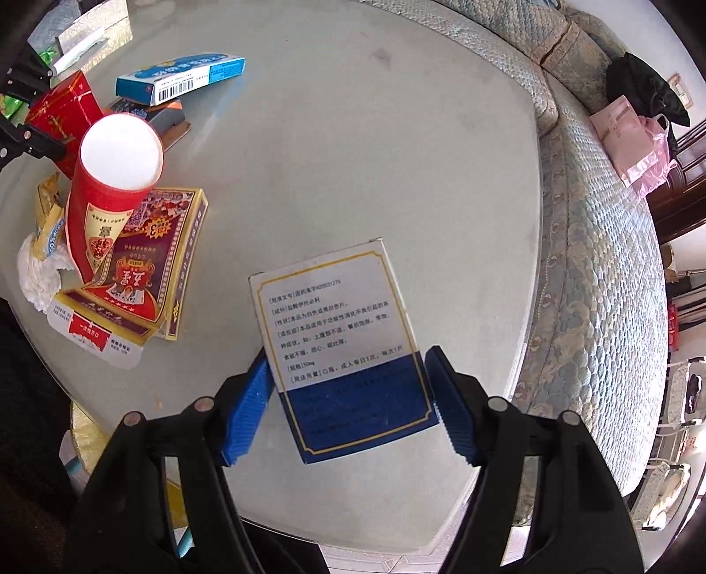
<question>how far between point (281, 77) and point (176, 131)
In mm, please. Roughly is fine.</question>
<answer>112</answer>
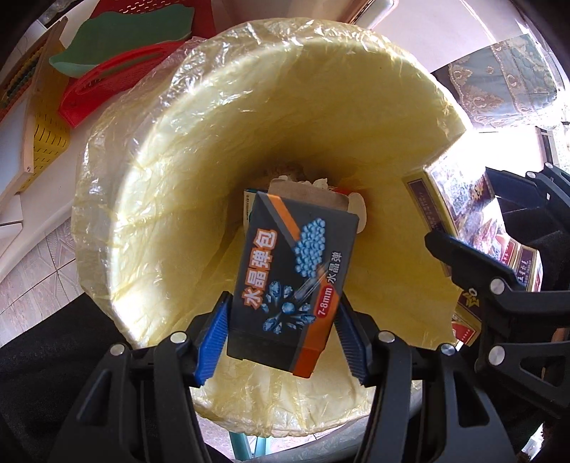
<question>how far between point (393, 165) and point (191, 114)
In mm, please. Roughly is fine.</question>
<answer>178</answer>
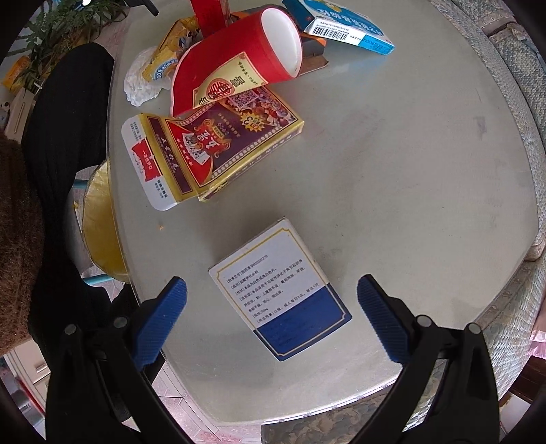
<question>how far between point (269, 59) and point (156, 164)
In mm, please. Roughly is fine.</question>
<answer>84</answer>
